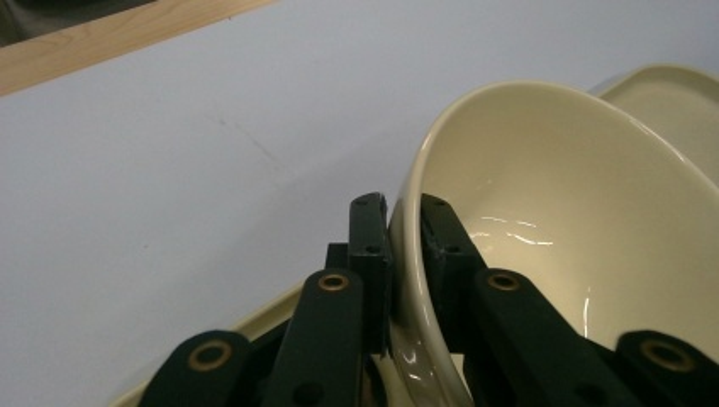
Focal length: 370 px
**From the camera's point of view, is the bowl located at x=545, y=223 more than 7 centimeters away? Write 1 for yes and 0 for no.**
1

**Tell me the distance from the viewpoint to the spot at pixel x=275, y=294.**
Estimated at 16.1 centimeters.

**Distance of the spot at pixel x=489, y=223 from the lens?**
Its depth is about 15.1 centimeters.

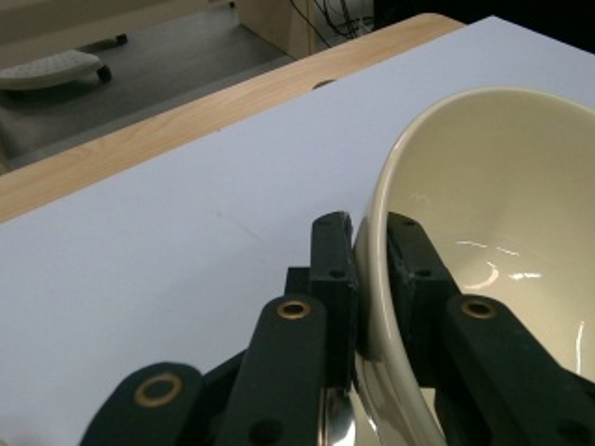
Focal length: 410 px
**From the camera's point of view, is the bowl located at x=558, y=251 more than 30 centimeters away? Write 1 for yes and 0 for no.**
0

**Tell me the distance from the viewpoint to the spot at pixel x=248, y=144.**
Estimated at 36.0 centimeters.

**Distance of the spot at pixel x=380, y=49 from the lens?**
Its depth is about 50.5 centimeters.

